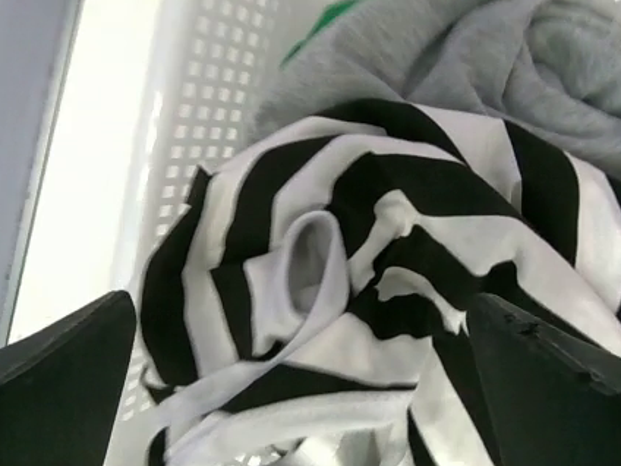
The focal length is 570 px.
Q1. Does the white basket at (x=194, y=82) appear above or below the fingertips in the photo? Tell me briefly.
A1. In the photo, the white basket at (x=194, y=82) is above the fingertips.

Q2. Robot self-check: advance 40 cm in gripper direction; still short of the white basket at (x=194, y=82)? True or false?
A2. false

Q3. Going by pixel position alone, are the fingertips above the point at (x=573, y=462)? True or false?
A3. True.

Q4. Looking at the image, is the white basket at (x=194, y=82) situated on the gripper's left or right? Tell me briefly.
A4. Compared with the jaws, the white basket at (x=194, y=82) is off to the left.

